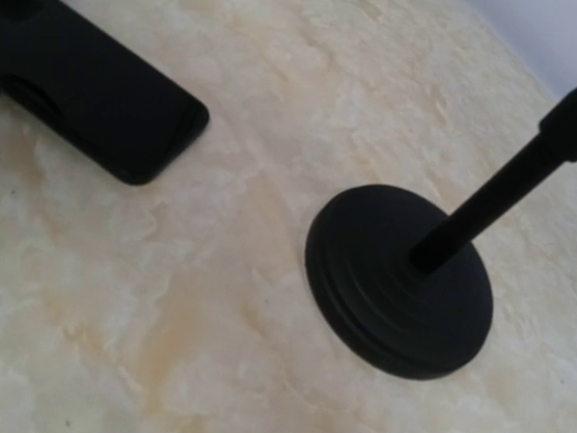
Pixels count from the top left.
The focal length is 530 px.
- Depth to the surface at x=479, y=330, please. No need to be exact.
- Roughly 0.27 meters
- Which is further into the scene, the surface at x=512, y=227 or the surface at x=285, y=162?
- The surface at x=512, y=227
- Distance of the surface at x=229, y=407 from the lens? No need to be exact.
- Roughly 0.21 meters
- Which is the more faraway one, the surface at x=383, y=102 or the surface at x=146, y=304?
- The surface at x=383, y=102
- Does the surface at x=235, y=353 sit beyond the 0.39 meters mark from the camera? Answer yes or no.
- No
